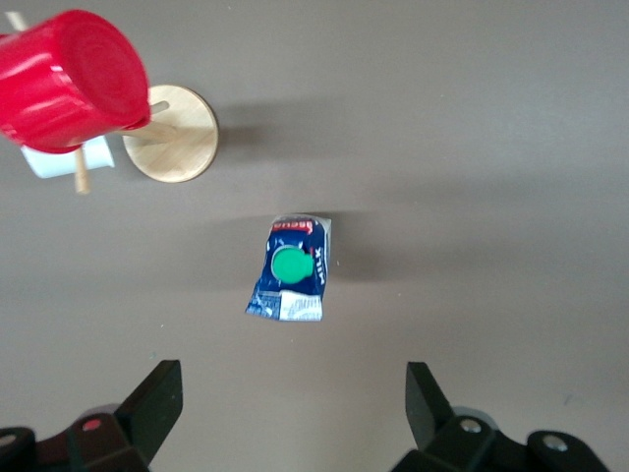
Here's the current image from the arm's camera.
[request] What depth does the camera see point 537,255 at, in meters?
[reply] About 0.52 meters.
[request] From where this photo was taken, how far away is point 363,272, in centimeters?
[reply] About 54 centimeters.
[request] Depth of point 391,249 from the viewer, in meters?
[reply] About 0.53 meters.
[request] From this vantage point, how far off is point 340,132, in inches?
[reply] About 20 inches.
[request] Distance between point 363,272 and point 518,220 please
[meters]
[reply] About 0.22 meters.
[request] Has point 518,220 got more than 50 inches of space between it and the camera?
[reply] No.
